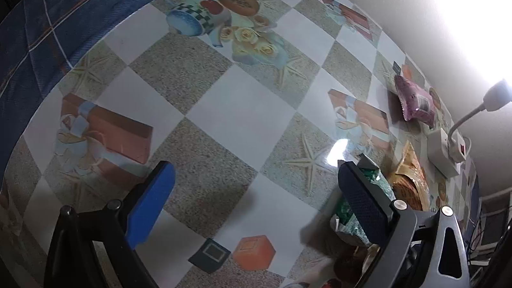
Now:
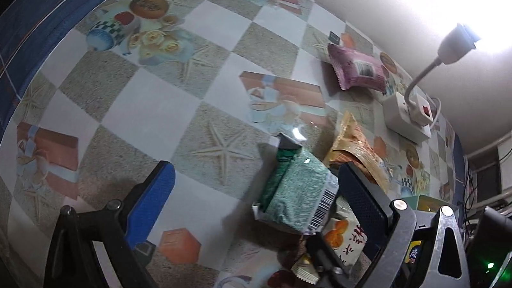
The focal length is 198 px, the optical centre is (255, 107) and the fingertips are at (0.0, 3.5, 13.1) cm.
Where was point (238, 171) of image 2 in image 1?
[321, 184]
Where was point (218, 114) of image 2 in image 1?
[310, 126]
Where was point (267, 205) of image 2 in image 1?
[348, 219]
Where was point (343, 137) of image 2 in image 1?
[403, 163]
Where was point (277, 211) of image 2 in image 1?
[354, 224]
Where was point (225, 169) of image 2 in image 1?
[310, 181]
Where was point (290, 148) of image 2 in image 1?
[369, 168]
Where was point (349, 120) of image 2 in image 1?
[409, 149]
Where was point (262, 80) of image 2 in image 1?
[345, 100]
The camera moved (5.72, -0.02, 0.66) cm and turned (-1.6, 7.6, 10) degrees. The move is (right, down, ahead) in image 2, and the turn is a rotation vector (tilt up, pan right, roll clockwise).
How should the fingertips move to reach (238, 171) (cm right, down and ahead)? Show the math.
In image 1: (321, 184)
Lens distortion: too large to triangulate
Depth by eye ≈ 14.9 cm
Right of the camera ≈ -1.3 cm
Down from the camera ≈ 5.1 cm
Offset = (right, down, depth) - fingertips = (-1.3, 5.1, 14.9) - (0.0, 3.5, 13.1) = (-1.3, 1.6, 1.8) cm
Would closing now pinch that exact spot? no
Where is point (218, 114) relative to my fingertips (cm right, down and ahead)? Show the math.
In image 1: (310, 126)
Lens distortion: small
Corrected for the turn = (310, 126) rotated by (1.6, -7.6, -10) degrees = (285, 113)
Disparity in x = 285 - 218 = 67 px
Pixels from centre = 285 - 255 = 30 px
Depth = (focal length · move right - pixels from centre · move ahead) / disparity = (198 · 5.72 - 30 · 0.66) / 67 = (1132.56 - 19.8) / 67 = 1112.76 / 67 = 16.6 cm
Right of the camera = (x - centre x) · depth / focal length = (218 - 255) · 16.6 / 198 = -3.1 cm
Down from the camera = (y - centre y) · depth / focal length = (114 - 107) · 16.6 / 198 = 0.6 cm
Offset = (right, down, depth) - fingertips = (-3.1, 0.6, 16.6) - (0.0, 3.5, 13.1) = (-3.1, -2.9, 3.5) cm
Would closing now pinch that exact spot? no
